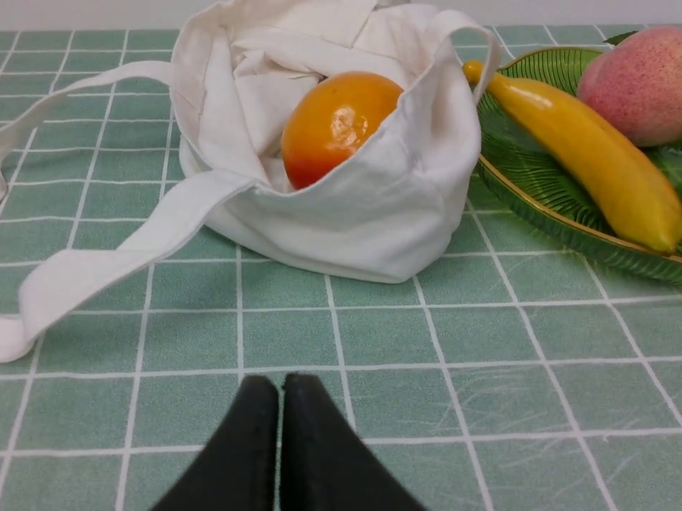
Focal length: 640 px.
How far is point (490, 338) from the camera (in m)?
0.310
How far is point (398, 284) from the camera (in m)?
0.335
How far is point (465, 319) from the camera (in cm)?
31.8
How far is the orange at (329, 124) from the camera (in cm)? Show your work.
True span ≈ 7.0 cm
Endpoints: (286, 170), (378, 74)
Span in pixels = √((378 - 286)² + (170 - 74)²) = 133 px
Distance from the camera = focal length × true span / span in pixels = 640 × 7.0 / 133 = 33.7 cm
